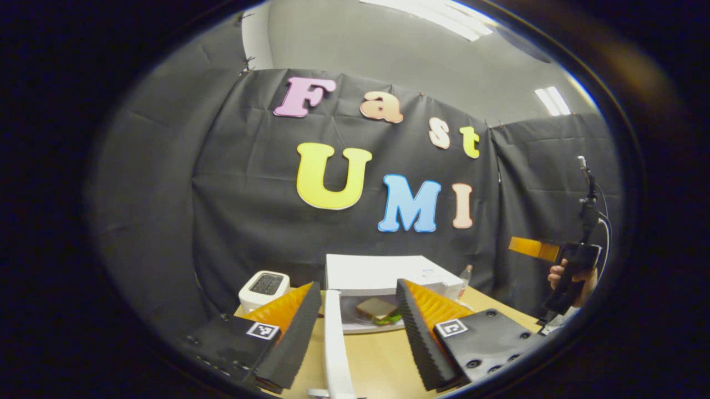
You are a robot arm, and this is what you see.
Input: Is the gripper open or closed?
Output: It is open.
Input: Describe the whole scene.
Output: An open gripper with black and orange fingers faces a white microwave-like box with its door open on a pale wooden table, with what looks like a sandwich inside. Behind it, colorful letters hang on a black curtain. A hand holding a dark device is visible on the right.
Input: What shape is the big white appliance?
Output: It is a rectangular box.
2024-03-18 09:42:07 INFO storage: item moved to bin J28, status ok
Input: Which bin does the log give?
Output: The log gives bin J28.
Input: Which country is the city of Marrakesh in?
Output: Morocco
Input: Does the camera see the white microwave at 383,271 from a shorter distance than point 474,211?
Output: yes
